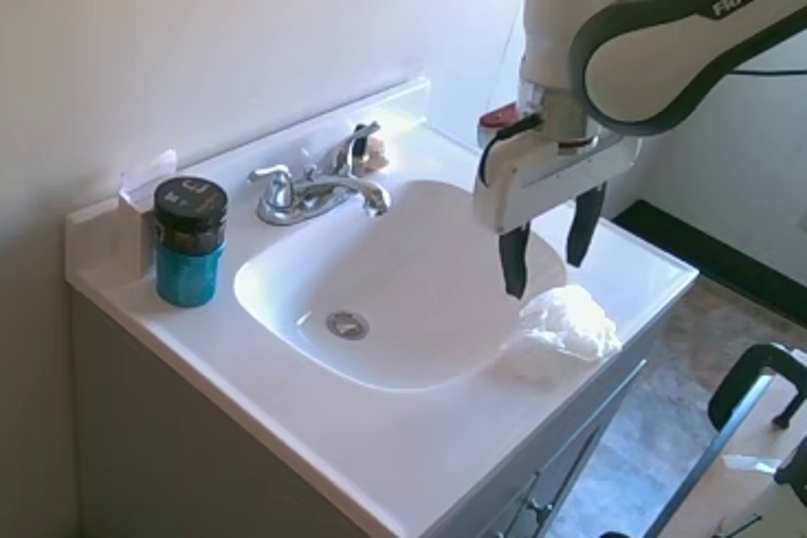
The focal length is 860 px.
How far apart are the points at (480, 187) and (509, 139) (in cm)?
4.8
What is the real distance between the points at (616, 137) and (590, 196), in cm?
6.1
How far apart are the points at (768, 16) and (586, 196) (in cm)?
31.3
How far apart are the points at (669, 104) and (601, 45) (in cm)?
6.3
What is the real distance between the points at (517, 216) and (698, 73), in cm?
22.3
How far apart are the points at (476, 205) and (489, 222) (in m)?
0.021
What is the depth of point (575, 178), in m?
0.804
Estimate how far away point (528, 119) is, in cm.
75.4
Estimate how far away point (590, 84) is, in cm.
61.8
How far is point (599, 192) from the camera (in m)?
0.850
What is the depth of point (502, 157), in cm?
74.6
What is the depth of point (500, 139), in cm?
73.7
